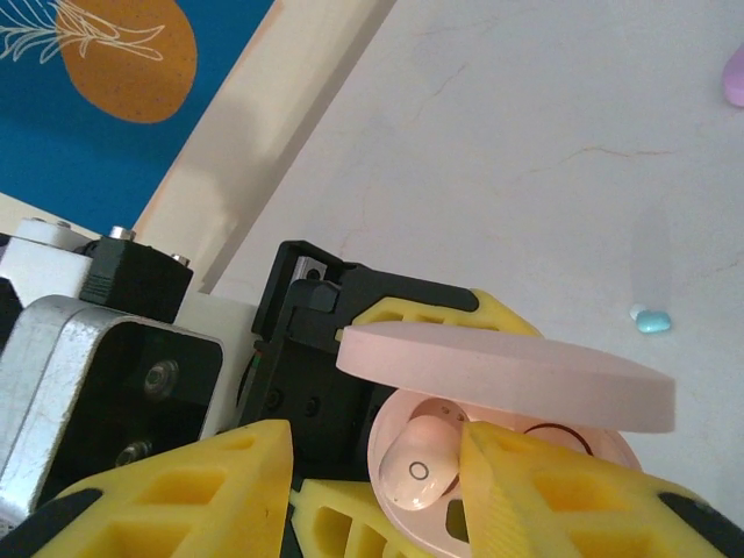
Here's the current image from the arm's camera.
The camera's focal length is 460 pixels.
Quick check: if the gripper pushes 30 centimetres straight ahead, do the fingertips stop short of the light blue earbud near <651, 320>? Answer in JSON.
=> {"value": false}
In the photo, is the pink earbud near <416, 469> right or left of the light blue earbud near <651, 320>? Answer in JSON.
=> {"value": "left"}
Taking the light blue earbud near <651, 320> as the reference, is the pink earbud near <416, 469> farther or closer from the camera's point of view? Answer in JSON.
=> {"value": "closer"}
